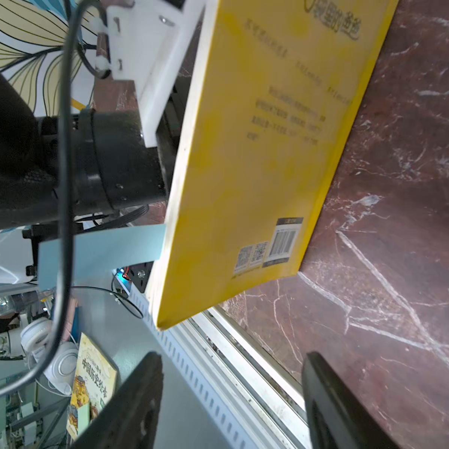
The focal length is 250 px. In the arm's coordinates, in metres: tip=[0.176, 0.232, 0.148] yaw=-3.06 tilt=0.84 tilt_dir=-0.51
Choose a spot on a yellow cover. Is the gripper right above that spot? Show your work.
Yellow cover: at (258, 155)
Where the gripper would land: (354, 285)
Error right in the image ≈ -0.020 m
Error up in the image ≈ 0.082 m
Image right, in the arm's axes = (cos(yaw), sin(yaw)) = (cos(-3.06), sin(-3.06)) = (-0.997, -0.082)
Image up, in the arm's axes = (-sin(yaw), cos(yaw)) = (0.082, -0.997)
Move = error right * image right + error up * image up = -0.020 * (-0.997, -0.082) + 0.082 * (0.082, -0.997) = (0.027, -0.080) m
Target = tip + move = (0.176, 0.232) + (0.027, -0.080) = (0.203, 0.152) m
Length of the move = sqrt(0.027^2 + (-0.080)^2) = 0.084 m
Lined up (within 0.02 m)? 0.084 >= 0.02, so no
